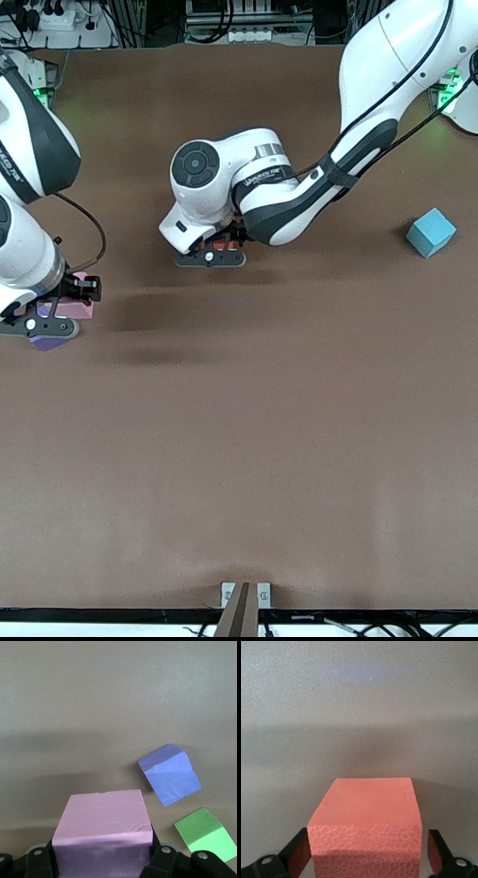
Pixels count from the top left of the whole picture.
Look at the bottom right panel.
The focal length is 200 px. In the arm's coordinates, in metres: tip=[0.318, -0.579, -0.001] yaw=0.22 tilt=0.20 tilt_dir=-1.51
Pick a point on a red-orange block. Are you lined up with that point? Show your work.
Red-orange block: pixel (364, 837)
Spot straight below the gripper: (371, 837)
Gap right in the picture: about 0.003 m
Gap up in the picture: about 0.042 m
Picture right, in the arm's axes = (cos(yaw), sin(yaw)) = (cos(0.22), sin(0.22)) = (0.976, 0.218)
Picture up, in the arm's axes = (-sin(yaw), cos(yaw)) = (-0.218, 0.976)
Move = gap right * picture right + gap up * picture up = 0.003 * (0.976, 0.218) + 0.042 * (-0.218, 0.976) = (-0.006, 0.042) m
Target = tip + move = (0.318, -0.579) + (-0.006, 0.042) = (0.312, -0.537) m
Distance to move = sqrt((-0.006)^2 + 0.042^2) = 0.042 m
Lined up (within 0.02 m)? 0.042 >= 0.02, so no
